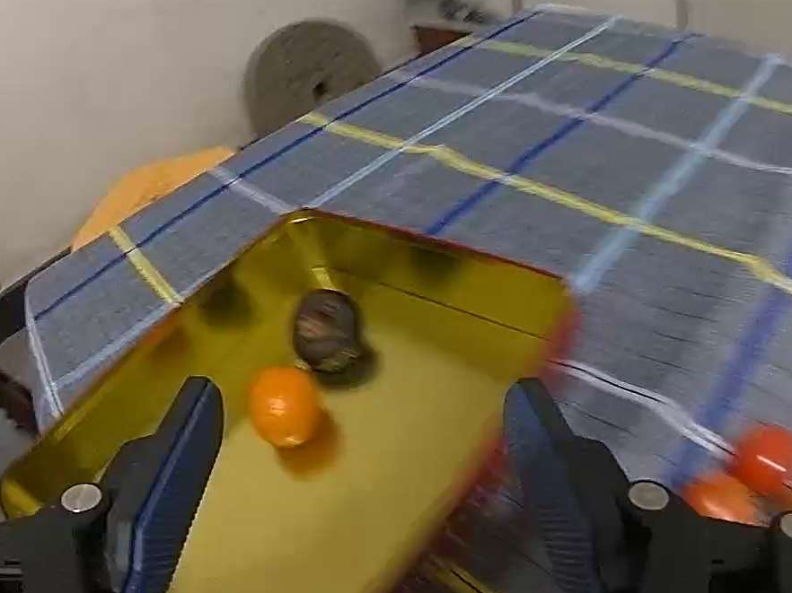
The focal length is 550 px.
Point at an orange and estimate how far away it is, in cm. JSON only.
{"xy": [285, 405], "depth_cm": 23.6}
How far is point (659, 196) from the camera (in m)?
0.316
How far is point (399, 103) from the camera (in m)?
0.515
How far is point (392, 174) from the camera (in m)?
0.417
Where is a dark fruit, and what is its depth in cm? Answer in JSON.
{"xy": [329, 336], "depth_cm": 27.0}
